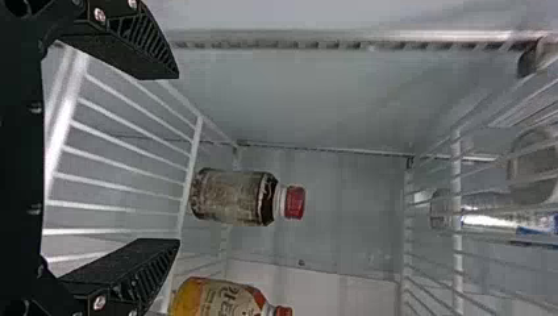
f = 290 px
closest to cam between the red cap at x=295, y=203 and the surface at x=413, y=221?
The red cap at x=295, y=203
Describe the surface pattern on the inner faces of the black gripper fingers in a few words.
Ridged, with parallel grooves
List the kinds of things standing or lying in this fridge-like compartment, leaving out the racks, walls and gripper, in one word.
Bottles
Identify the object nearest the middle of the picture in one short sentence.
It is a bottle of dark liquid with a red cap and a worn-looking label.
